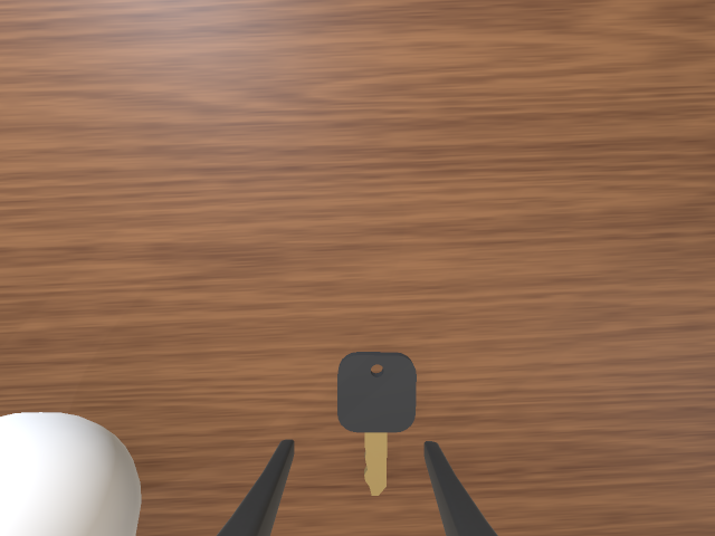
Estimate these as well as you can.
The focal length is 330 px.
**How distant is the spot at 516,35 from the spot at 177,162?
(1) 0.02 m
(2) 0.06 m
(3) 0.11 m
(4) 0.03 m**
3

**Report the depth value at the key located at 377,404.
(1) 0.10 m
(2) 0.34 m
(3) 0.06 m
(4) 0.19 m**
1

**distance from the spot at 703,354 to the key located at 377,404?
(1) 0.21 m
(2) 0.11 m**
2

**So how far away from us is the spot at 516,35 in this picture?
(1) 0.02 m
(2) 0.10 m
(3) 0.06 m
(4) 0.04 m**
2

